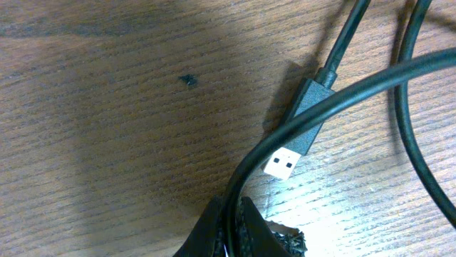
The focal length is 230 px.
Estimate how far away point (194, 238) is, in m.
0.061
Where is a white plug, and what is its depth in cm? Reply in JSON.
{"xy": [281, 164], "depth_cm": 9.0}
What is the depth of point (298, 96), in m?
0.089
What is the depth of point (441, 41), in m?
0.097
